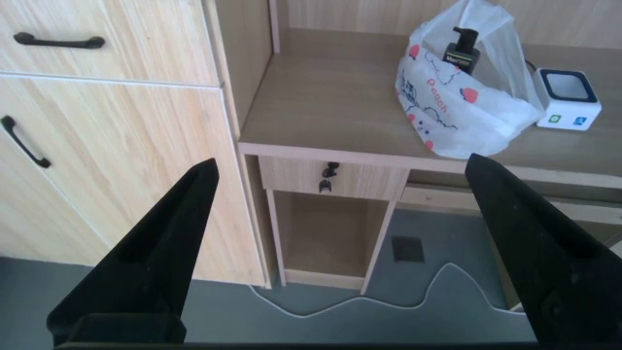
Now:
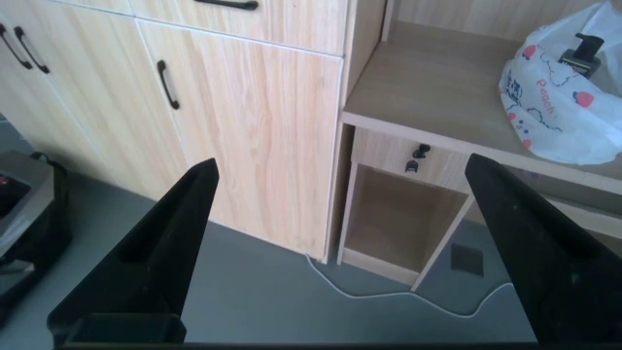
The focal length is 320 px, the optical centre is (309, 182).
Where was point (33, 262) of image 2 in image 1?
out of view
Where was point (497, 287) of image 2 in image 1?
[439, 269]
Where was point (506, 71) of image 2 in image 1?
[400, 71]
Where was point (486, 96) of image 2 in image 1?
[386, 99]
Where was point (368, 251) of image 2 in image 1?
[310, 266]
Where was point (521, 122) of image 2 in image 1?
[421, 122]
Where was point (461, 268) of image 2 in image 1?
[403, 259]
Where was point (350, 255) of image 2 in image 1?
[293, 274]
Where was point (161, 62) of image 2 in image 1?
[7, 118]
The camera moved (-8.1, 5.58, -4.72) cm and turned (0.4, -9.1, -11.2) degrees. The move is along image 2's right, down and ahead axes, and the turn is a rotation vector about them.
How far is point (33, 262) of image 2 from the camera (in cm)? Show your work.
In image 1: out of view, so can't triangulate
Estimated depth ≈ 99.0 cm
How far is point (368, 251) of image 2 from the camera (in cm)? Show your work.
In image 1: (310, 266)
Lens distortion: small
Without the rotation = (310, 266) rotated by (-0.4, 9.1, 11.2) degrees = (344, 273)
Parallax in x = 344 − 368 = -24 px
Pixels from centre = 344 − 309 = 35 px
Depth = (focal length × move right − pixels from centre × move ahead) ÷ parallax = (320 × (-8.1) − 35 × (-4.72)) ÷ (-24) = (-2592 − (-165.2)) ÷ (-24) = -2426.8 ÷ (-24) = 101.1 cm
